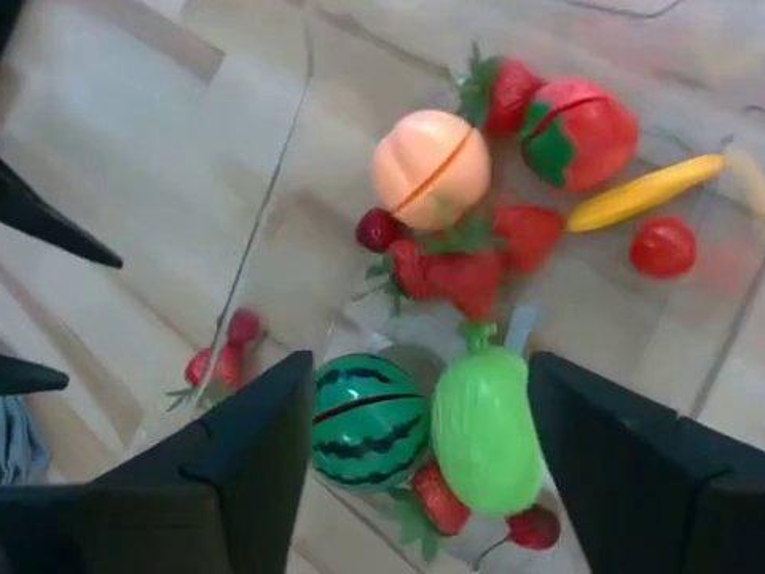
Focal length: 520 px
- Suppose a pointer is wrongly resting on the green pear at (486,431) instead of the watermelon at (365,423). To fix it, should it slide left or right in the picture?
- left
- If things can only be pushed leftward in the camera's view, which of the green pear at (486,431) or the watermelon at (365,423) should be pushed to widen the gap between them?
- the watermelon
